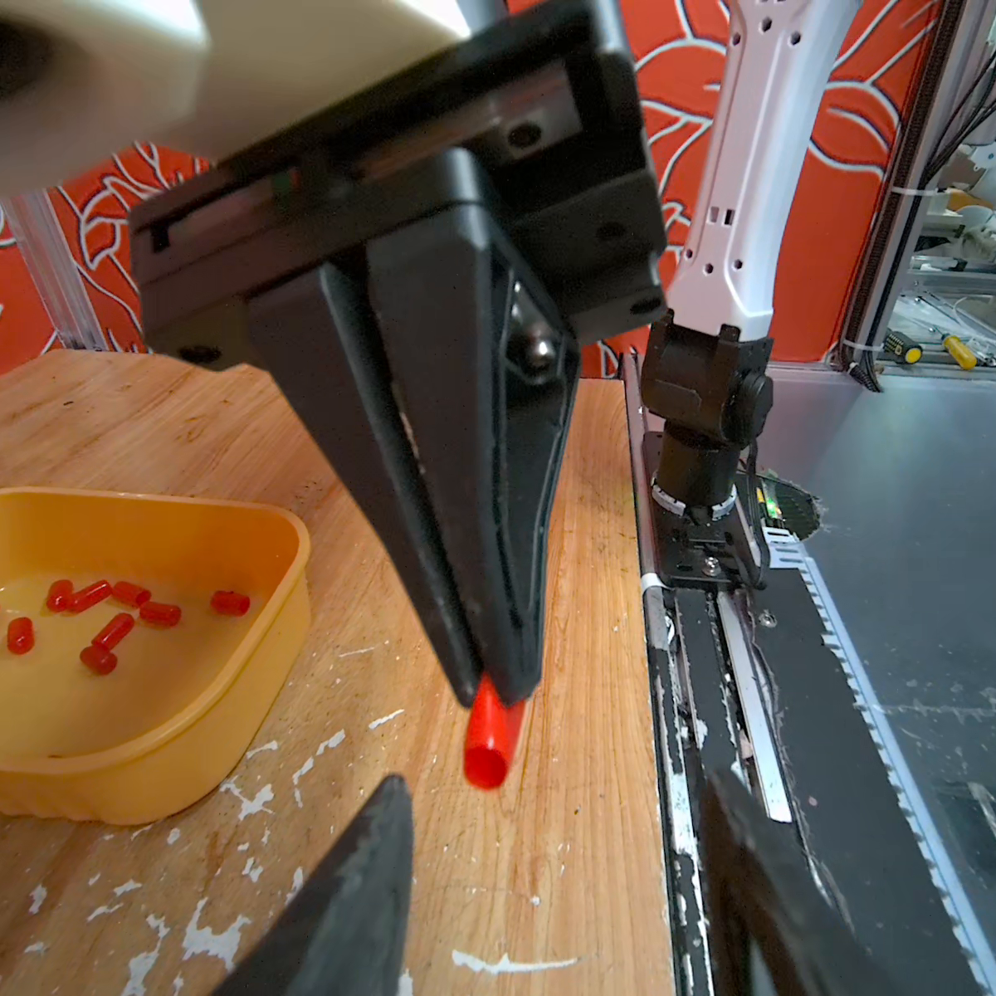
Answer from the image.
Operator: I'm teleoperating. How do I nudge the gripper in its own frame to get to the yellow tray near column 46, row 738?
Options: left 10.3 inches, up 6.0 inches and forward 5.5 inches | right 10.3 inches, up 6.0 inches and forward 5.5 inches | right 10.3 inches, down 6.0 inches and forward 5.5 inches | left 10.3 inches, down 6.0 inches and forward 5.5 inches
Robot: left 10.3 inches, down 6.0 inches and forward 5.5 inches
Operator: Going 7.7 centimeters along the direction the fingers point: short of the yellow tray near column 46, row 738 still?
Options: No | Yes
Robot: Yes
